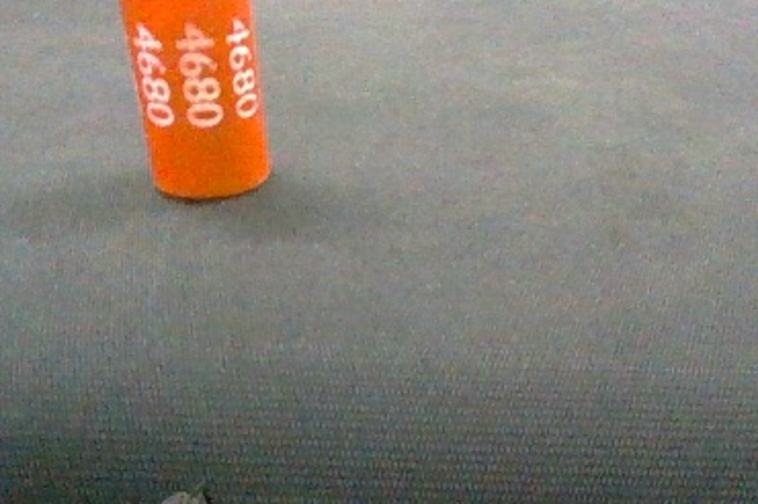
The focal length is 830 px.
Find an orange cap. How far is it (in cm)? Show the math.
Position in the image: (193, 74)
Edges: (135, 86), (258, 65)
Size in the image = √((258 − 135)² + (86 − 65)²) = 125 px
Real size ≈ 4.5 cm
Distance = focal length × real size ÷ size in the image = 830 × 4.5 ÷ 125 = 29.9 cm
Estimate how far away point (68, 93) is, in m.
0.445
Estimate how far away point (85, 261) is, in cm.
27.6
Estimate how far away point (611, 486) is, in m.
0.226
